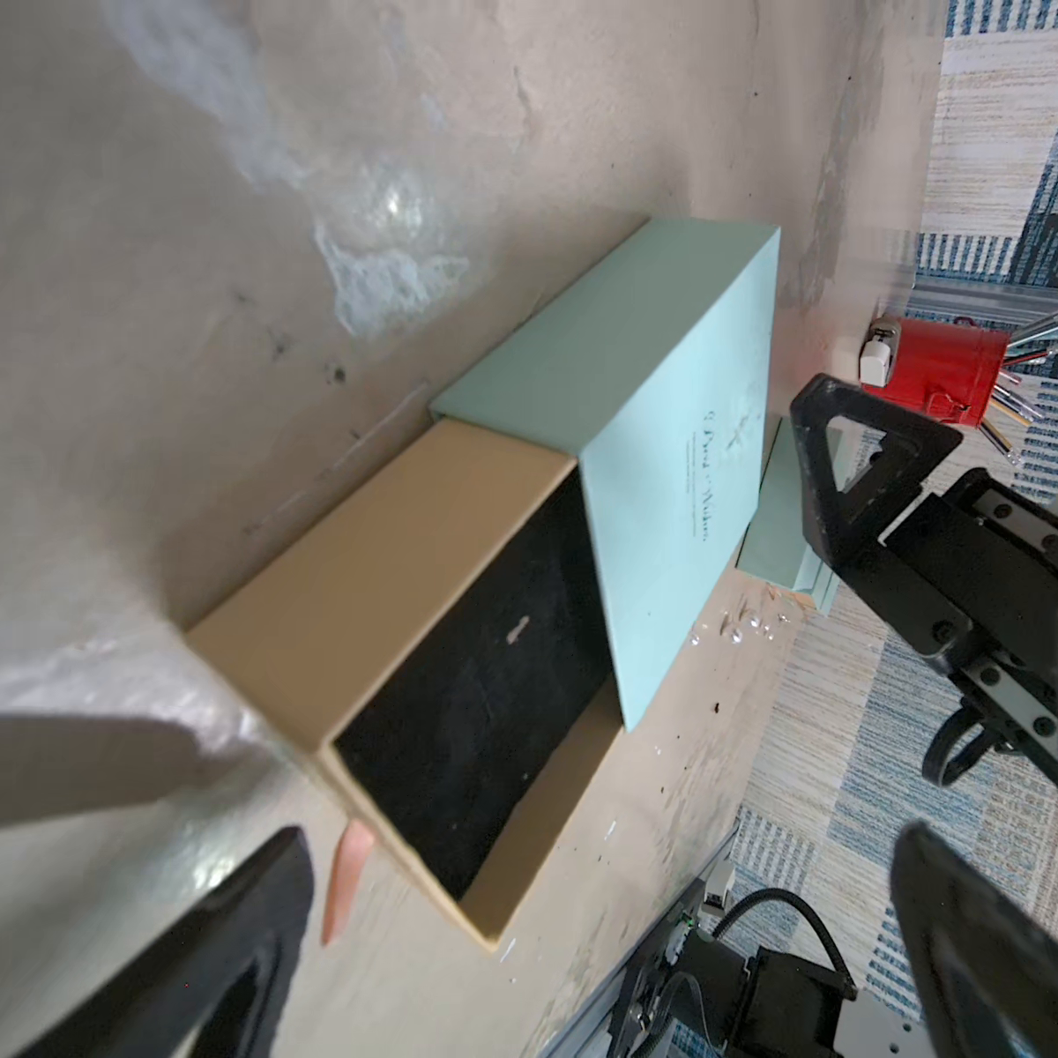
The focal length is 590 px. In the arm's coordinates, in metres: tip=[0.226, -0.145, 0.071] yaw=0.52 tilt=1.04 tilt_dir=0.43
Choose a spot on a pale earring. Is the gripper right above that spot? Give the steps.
Pale earring: pixel (517, 631)
Spot straight below the gripper: (470, 766)
Offset right in the picture ≈ 0.015 m
Offset up in the picture ≈ 0.019 m
Picture right, in the arm's axes = (cos(yaw), sin(yaw)) = (cos(0.52), sin(0.52)) = (0.868, 0.497)
Picture up, in the arm's axes = (-sin(yaw), cos(yaw)) = (-0.497, 0.868)
Move = offset right × picture right + offset up × picture up = 0.015 × (0.868, 0.497) + 0.019 × (-0.497, 0.868) = (0.004, 0.024) m
Target = tip + move = (0.226, -0.145) + (0.004, 0.024) = (0.230, -0.121) m
Distance to move = √(0.004² + 0.024²) = 0.024 m
Lined up (within 0.02 m)? 0.024 ≥ 0.02, so no
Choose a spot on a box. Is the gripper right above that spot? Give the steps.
Box: pixel (684, 413)
Spot straight below the gripper: (470, 766)
Offset right in the picture ≈ 0.062 m
Offset up in the picture ≈ 0.045 m
Picture right, in the arm's axes = (cos(yaw), sin(yaw)) = (cos(0.52), sin(0.52)) = (0.868, 0.497)
Picture up, in the arm's axes = (-sin(yaw), cos(yaw)) = (-0.497, 0.868)
Move = offset right × picture right + offset up × picture up = 0.062 × (0.868, 0.497) + 0.045 × (-0.497, 0.868) = (0.031, 0.070) m
Target = tip + move = (0.226, -0.145) + (0.031, 0.070) = (0.257, -0.075) m
Distance to move = √(0.031² + 0.070²) = 0.077 m
Lined up (within 0.02 m)? 0.077 ≥ 0.02, so no
